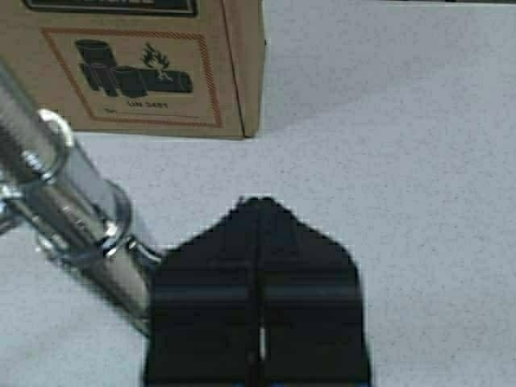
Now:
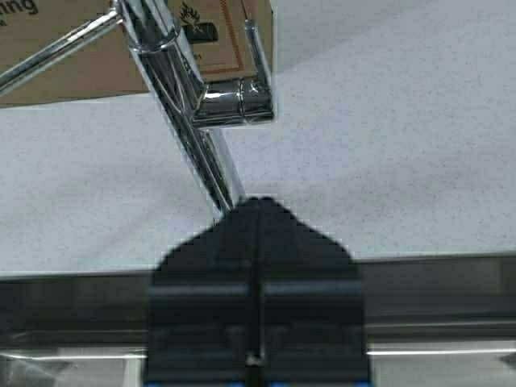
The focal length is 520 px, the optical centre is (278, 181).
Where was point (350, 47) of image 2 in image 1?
[360, 111]
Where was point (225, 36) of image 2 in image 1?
[202, 88]
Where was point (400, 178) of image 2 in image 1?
[411, 322]
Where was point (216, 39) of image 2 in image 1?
[190, 90]
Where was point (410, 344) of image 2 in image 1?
out of view
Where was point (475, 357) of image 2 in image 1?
out of view
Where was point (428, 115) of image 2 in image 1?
[452, 231]
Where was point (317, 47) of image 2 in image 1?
[318, 102]
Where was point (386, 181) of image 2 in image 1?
[393, 323]
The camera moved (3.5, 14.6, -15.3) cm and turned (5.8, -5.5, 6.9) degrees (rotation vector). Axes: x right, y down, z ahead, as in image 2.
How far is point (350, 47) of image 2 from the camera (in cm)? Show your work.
In image 1: (360, 111)
Lens distortion: small
Without the rotation = (360, 111) rotated by (-5.8, 5.5, -6.9) degrees = (405, 151)
Disparity in y = 151 − 47 = 104 px
Pixels from centre = 151 − 181 = -30 px
Depth = (focal length × move down − pixels from centre × move ahead) / disparity = (520 × 14.6 − (-30) × (-15.3)) / 104 = (7592 − 459) / 104 = 7133 / 104 = 68.6 cm
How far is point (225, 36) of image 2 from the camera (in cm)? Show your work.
In image 1: (202, 88)
Lens distortion: small
Without the rotation = (202, 88) rotated by (-5.8, 5.5, -6.9) degrees = (246, 149)
Disparity in y = 149 − 36 = 113 px
Pixels from centre = 149 − 181 = -32 px
Depth = (focal length × move down − pixels from centre × move ahead) / disparity = (520 × 14.6 − (-32) × (-15.3)) / 113 = (7592 − 489.6) / 113 = 7102.4 / 113 = 62.9 cm
